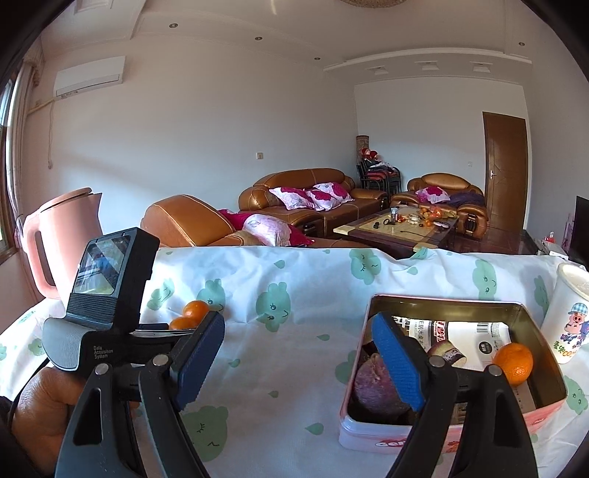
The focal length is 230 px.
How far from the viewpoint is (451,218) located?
1858mm

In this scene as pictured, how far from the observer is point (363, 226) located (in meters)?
1.697

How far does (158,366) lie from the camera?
6.4 cm

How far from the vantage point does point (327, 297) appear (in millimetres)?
264

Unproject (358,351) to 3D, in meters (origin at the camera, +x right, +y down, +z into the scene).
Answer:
(0.046, 0.074, 0.155)

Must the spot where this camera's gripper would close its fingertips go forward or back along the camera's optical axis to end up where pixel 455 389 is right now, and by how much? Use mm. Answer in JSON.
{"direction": "back", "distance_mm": 76}

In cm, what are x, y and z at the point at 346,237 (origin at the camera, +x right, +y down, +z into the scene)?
(35.8, -11.2, 160.3)

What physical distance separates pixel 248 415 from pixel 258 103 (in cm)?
316.3

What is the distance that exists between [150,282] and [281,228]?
1090 mm

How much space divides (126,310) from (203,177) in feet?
8.114

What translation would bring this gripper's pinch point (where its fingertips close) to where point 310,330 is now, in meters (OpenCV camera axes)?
(0.014, 0.052, 0.120)

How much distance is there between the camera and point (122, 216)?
1.688 m

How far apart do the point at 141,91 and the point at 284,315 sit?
2619 millimetres

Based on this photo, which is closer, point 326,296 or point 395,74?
point 326,296

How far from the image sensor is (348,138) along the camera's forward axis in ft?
12.719

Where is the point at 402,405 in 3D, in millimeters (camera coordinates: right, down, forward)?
(66, 95, 106)

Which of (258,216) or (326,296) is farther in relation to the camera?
(258,216)

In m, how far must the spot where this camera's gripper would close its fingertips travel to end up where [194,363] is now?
0.070

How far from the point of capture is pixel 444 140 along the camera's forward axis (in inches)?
119.25

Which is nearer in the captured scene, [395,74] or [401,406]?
[401,406]

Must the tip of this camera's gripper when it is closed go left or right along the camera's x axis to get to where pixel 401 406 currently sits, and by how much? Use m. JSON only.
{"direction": "right", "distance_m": 0.064}

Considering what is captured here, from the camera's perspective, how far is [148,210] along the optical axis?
1326mm

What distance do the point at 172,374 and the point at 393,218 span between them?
1929 millimetres

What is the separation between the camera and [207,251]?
1.090 ft

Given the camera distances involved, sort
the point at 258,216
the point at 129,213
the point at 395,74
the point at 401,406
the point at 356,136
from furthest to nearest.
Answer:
the point at 356,136, the point at 395,74, the point at 129,213, the point at 258,216, the point at 401,406

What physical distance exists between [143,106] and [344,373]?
262.3 centimetres

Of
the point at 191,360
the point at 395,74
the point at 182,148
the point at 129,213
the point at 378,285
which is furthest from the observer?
the point at 395,74
